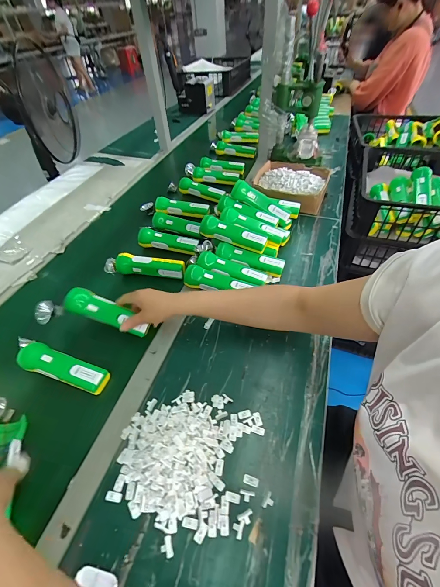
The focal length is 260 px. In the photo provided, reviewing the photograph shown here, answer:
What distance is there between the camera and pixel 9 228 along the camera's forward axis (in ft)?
2.955

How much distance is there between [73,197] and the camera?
95.9 centimetres

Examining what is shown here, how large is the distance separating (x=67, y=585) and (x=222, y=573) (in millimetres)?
186

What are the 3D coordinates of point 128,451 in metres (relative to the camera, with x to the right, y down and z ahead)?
(-0.140, 0.241, 0.400)

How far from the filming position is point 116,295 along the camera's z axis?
0.701 meters

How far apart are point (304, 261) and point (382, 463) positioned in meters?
0.487

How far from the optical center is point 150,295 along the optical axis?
497mm

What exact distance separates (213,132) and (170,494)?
1.771m

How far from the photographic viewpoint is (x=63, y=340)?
77.6 cm

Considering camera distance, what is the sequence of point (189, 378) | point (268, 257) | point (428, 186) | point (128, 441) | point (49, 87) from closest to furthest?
point (128, 441), point (189, 378), point (268, 257), point (428, 186), point (49, 87)

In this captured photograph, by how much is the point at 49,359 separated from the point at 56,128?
3.934 feet

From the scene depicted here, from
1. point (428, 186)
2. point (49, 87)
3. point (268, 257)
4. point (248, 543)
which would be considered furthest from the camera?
point (49, 87)

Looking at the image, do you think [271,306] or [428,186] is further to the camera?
[428,186]

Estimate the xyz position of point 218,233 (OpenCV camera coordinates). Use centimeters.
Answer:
(-0.5, -14.8, 64.4)

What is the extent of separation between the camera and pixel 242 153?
45.07 inches

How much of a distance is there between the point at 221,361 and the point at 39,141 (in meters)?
1.286

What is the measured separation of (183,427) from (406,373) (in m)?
0.308

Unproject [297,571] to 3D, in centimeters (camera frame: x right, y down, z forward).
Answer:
(9.5, 33.7, 31.8)

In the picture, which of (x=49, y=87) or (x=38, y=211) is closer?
(x=38, y=211)

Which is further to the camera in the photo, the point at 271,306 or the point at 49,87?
the point at 49,87

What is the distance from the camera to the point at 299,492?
1.196 ft

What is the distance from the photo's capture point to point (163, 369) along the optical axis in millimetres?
492

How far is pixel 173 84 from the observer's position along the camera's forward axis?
5.097 feet
